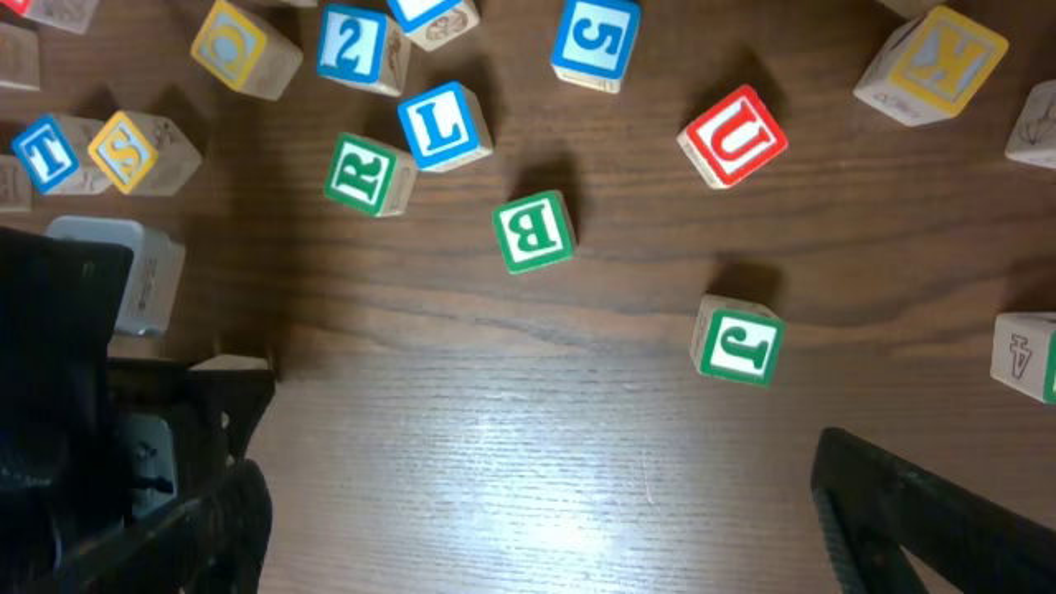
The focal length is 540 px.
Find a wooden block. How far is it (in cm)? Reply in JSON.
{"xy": [441, 116], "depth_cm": 23.0}
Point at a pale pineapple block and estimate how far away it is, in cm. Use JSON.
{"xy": [1025, 330], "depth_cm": 22.0}
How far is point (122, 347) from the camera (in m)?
0.32
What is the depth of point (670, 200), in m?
0.25
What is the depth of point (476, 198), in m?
0.27
